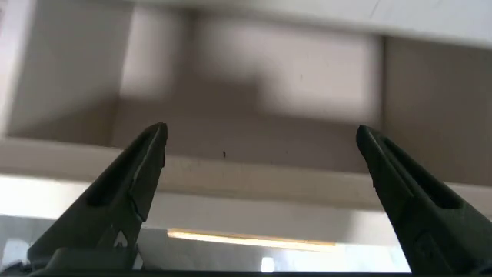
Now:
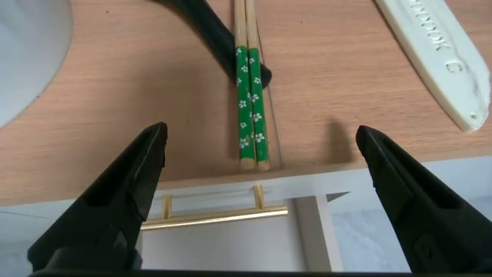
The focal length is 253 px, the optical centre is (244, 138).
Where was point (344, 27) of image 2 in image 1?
out of view
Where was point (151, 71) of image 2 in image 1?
out of view
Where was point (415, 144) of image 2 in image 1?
out of view
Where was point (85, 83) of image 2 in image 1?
out of view
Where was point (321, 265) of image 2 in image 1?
hidden
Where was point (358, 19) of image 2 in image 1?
out of view
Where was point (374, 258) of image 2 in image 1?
hidden
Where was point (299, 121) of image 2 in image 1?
out of view
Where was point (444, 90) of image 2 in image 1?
out of view
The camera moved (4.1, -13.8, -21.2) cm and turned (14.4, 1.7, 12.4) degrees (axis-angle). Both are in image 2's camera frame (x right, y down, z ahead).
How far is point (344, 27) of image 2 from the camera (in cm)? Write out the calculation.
In image 1: out of view, so can't triangulate
Depth: about 20.8 cm
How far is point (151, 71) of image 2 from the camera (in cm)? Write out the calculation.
In image 1: out of view, so can't triangulate
Depth: about 17.7 cm
